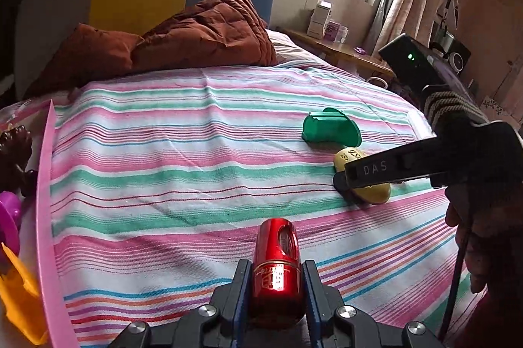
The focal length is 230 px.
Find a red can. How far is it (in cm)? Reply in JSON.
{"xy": [278, 298], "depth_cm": 9.5}
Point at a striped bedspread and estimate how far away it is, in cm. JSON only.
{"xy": [170, 168], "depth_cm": 17.9}
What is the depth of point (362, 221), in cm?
19.7
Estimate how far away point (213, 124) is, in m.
0.234
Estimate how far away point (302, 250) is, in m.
0.161
